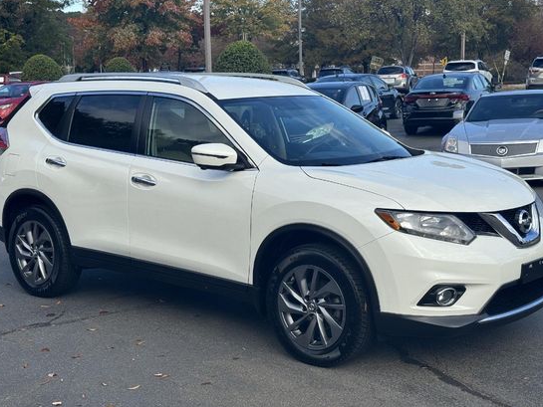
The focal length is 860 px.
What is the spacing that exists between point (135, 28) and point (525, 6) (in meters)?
33.4

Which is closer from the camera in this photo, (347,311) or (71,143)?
(347,311)

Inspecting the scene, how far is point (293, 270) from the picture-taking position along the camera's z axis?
541cm

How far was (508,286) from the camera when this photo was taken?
510 centimetres

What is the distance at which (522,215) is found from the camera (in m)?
5.35

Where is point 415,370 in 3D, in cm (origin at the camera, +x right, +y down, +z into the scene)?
(90, 104, 532)

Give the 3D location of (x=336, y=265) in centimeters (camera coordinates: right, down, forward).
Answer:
(39, 37, 517)

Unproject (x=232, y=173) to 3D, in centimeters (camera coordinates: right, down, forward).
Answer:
(-26, -20, 574)

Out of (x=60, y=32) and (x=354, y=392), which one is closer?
(x=354, y=392)

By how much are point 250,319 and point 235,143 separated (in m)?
1.45

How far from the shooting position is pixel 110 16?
46466 mm

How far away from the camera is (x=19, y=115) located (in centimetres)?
741

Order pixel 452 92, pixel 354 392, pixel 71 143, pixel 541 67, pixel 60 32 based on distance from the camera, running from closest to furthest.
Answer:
pixel 354 392, pixel 71 143, pixel 452 92, pixel 541 67, pixel 60 32

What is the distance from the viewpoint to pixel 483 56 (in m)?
68.1

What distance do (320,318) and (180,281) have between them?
3.97 feet

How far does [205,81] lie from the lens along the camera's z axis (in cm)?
631

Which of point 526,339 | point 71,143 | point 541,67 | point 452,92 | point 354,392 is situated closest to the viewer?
point 354,392

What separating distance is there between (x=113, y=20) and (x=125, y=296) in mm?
41304

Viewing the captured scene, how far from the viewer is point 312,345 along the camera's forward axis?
540 centimetres

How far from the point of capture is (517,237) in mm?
5198

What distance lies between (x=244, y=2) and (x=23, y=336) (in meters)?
47.8

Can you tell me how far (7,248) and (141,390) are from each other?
2.94 meters

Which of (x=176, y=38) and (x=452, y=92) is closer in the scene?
(x=452, y=92)
